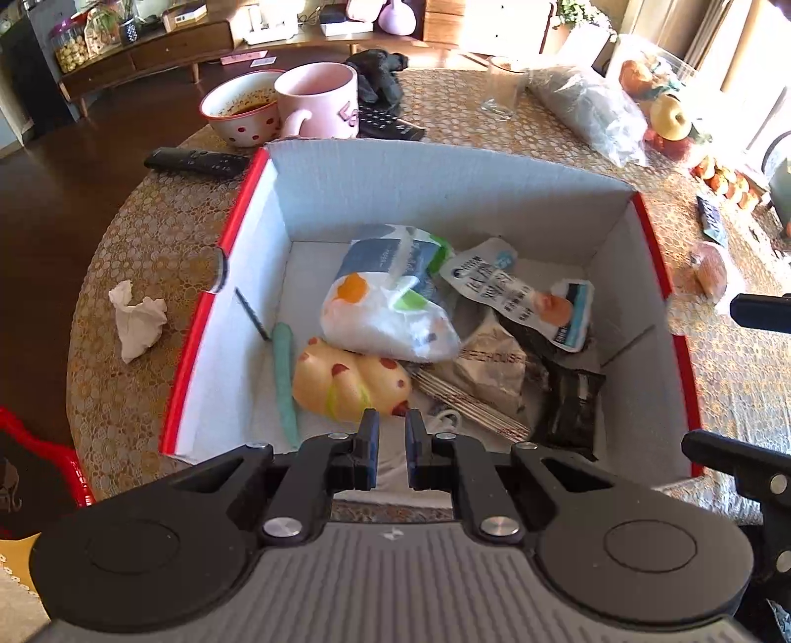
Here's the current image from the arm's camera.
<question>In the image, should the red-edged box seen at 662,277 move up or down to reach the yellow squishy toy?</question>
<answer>down</answer>
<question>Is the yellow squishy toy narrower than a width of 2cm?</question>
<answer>no</answer>
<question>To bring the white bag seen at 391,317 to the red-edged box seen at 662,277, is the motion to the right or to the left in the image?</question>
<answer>right</answer>
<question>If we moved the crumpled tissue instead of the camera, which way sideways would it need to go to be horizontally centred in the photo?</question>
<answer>right</answer>
